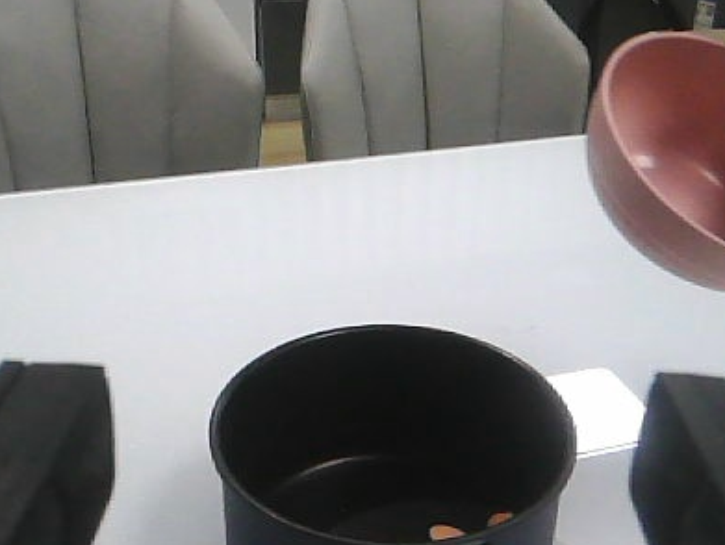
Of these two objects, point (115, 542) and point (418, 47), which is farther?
point (418, 47)

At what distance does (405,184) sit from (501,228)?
0.139 m

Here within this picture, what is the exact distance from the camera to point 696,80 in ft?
1.451

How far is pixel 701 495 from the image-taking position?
9.6cm

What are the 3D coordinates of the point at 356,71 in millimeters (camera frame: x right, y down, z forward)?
(-9, -312, 1392)

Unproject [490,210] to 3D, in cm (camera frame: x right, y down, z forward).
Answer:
(12.4, -6.0, 87.4)

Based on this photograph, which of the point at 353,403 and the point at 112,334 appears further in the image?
the point at 112,334

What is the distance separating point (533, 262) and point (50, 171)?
845 mm

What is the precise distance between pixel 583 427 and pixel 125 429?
0.921 feet

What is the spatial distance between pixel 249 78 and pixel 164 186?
0.428 m

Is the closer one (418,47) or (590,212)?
(590,212)

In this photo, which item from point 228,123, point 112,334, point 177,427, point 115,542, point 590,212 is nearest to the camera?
point 115,542

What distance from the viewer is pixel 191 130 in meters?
1.347

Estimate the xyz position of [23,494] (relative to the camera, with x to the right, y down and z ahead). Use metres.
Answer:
(-0.033, 0.021, 0.091)

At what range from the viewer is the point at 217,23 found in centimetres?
132.9

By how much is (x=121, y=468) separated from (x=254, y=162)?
2.829 feet

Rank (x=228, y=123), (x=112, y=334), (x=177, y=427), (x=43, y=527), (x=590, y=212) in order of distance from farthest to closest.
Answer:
1. (x=228, y=123)
2. (x=590, y=212)
3. (x=112, y=334)
4. (x=177, y=427)
5. (x=43, y=527)

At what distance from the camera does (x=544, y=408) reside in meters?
0.448

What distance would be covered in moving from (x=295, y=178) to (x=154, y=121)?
1.652ft

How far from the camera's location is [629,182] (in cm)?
37.5

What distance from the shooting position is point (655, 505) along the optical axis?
0.354 feet

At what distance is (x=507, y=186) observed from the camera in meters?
0.933

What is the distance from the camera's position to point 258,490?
0.495 meters
